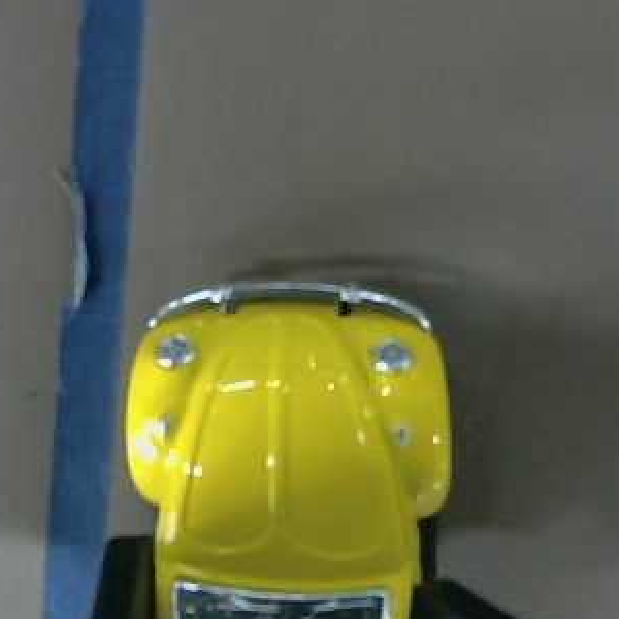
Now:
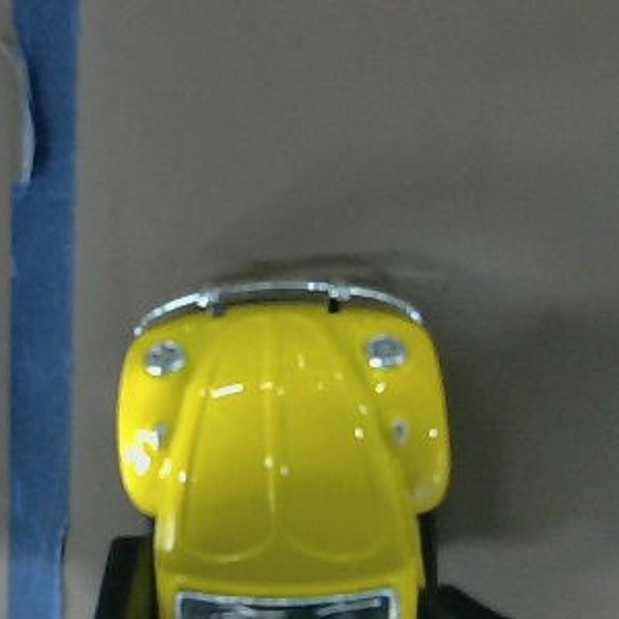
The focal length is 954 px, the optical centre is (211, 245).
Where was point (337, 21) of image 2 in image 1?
[379, 171]
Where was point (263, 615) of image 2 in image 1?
moved
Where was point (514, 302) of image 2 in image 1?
[534, 437]
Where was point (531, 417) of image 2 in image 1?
[544, 545]
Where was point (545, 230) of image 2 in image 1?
[567, 372]
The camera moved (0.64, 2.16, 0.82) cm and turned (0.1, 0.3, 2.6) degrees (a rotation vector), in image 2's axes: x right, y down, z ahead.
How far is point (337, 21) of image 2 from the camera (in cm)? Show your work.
Same point in image 1: (379, 171)
Lens distortion: small
Without the rotation = (379, 171) rotated by (-0.1, -0.3, -2.6) degrees = (370, 165)
Shift in y = 165 - 21 = 144 px
Pixels from centre = 165 - 245 = -80 px
Depth = (focal length * move down - pixels from centre * move ahead) / shift = (954 * 2.16 - (-80) * 0.82) / 144 = (2060.64 - (-65.6)) / 144 = 2126.24 / 144 = 14.8 cm
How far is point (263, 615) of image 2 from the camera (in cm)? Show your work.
Same point in image 1: it moved, so can't triangulate
Depth: about 12.8 cm
